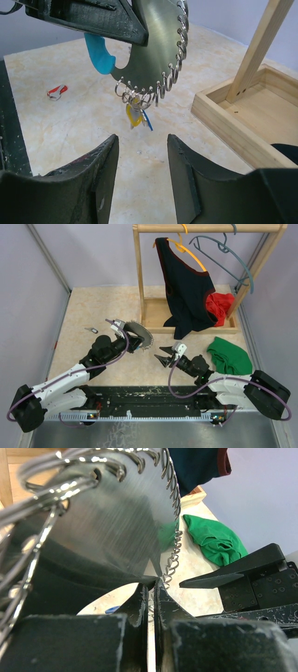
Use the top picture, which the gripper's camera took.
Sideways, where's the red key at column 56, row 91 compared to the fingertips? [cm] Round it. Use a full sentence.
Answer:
Measured left/right from the fingertips, the red key at column 56, row 91 sits 21 cm to the left.
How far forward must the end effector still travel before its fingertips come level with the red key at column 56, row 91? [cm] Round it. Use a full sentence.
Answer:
Counting only the direction the gripper points, the red key at column 56, row 91 is ahead of the jaw tips by 23 cm.
